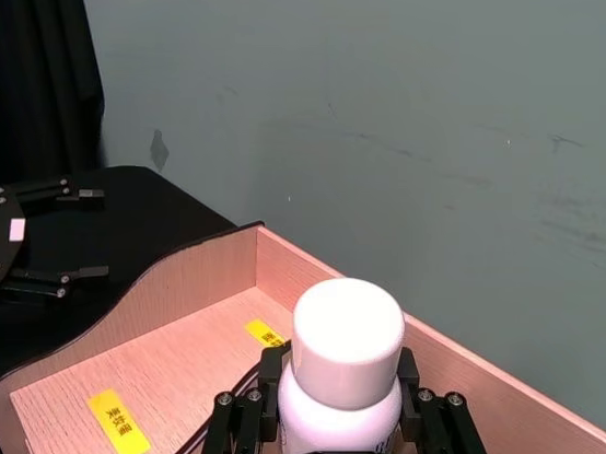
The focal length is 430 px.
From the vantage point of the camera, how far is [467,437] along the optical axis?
12.0 cm

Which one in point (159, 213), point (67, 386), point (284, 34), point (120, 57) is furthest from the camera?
point (120, 57)

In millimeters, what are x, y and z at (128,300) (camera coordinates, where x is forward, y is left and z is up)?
(272, 109, -46)

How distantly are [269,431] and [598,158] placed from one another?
273mm

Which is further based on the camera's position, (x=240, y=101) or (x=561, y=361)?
(x=240, y=101)

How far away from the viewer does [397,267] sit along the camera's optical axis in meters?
0.430

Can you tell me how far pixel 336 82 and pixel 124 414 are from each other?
1.097 feet

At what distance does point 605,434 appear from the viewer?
178 mm

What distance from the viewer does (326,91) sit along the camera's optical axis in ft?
1.430

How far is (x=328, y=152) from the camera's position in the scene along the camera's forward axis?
0.456 metres

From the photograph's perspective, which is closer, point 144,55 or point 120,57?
point 144,55

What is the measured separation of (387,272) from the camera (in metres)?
0.441

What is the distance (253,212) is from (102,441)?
393mm

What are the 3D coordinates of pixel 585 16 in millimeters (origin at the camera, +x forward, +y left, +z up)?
(261, -177, 131)

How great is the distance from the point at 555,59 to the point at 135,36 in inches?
25.16

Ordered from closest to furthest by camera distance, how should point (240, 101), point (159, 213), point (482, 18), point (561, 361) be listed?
1. point (482, 18)
2. point (561, 361)
3. point (240, 101)
4. point (159, 213)

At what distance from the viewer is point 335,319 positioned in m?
0.127

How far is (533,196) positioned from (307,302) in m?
0.253

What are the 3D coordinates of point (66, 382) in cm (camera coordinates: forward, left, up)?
(25.1, 13.7, -9.0)

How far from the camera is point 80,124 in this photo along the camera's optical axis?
34.17 inches

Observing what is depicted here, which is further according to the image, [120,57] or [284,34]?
[120,57]

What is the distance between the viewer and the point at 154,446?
219 millimetres

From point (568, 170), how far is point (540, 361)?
0.522 ft
